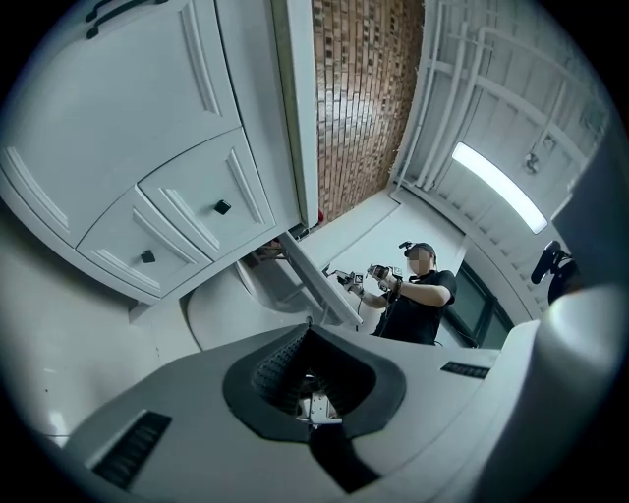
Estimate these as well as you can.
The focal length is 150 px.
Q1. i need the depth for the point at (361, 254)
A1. I'd say 127.6 cm.

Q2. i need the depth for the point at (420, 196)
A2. I'd say 151.3 cm.

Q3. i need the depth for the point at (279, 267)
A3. I'd say 124.1 cm.

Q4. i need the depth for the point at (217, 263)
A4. I'd say 39.6 cm.

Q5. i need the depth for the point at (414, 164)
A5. I'd say 144.6 cm.

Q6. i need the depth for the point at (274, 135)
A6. I'd say 25.8 cm.

